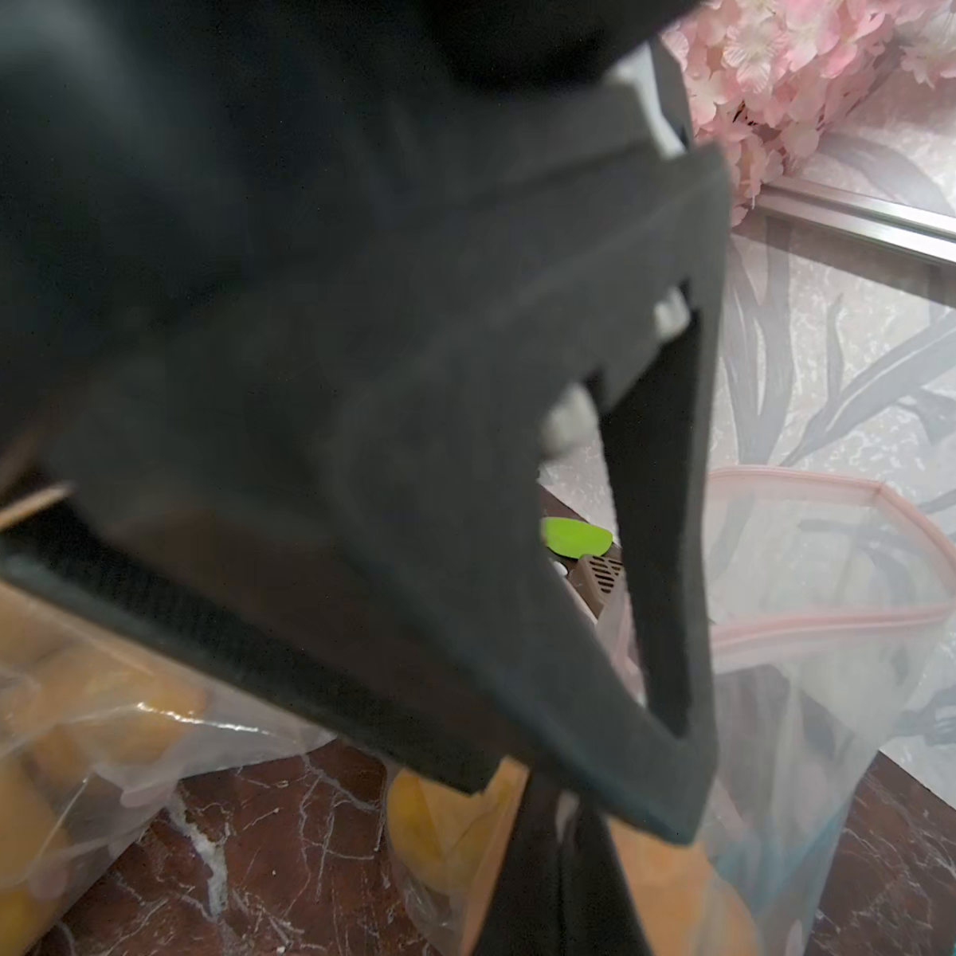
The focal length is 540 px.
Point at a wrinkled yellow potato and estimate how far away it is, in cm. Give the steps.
Position in the image: (103, 705)
Edges: (58, 652), (149, 762)
Size in the image = sqrt((149 - 58)^2 + (762 - 652)^2) = 143 px
Actual size ≈ 4.2 cm
Distance = focal length * actual size / size in the image = 540 * 4.2 / 143 = 15.9 cm
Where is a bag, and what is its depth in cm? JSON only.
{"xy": [7, 738], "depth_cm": 14.4}
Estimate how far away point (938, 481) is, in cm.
47.5
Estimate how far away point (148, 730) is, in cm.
14.9
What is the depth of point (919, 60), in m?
0.432
